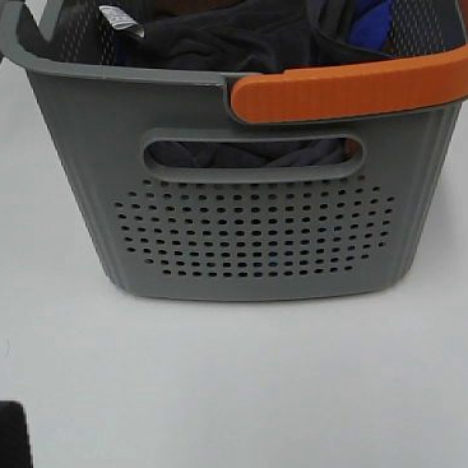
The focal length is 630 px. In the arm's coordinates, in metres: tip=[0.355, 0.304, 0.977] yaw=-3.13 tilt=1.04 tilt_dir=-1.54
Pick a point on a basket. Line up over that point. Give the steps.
Basket: pixel (255, 244)
Where the gripper would land: below the picture
Offset right in the picture ≈ -0.015 m
Offset up in the picture ≈ 0.217 m
Picture right, in the arm's axes = (cos(yaw), sin(yaw)) = (cos(-3.13), sin(-3.13)) = (-1.000, -0.012)
Picture up, in the arm's axes = (-sin(yaw), cos(yaw)) = (0.012, -1.000)
Move = offset right × picture right + offset up × picture up = -0.015 × (-1.000, -0.012) + 0.217 × (0.012, -1.000) = (0.018, -0.217) m
Goal = tip + move = (0.355, 0.304) + (0.018, -0.217) = (0.373, 0.087) m
Length of the move = √(0.018² + (-0.217)²) = 0.218 m
Lined up before the move (within 0.02 m)? 0.218 ≥ 0.02, so no
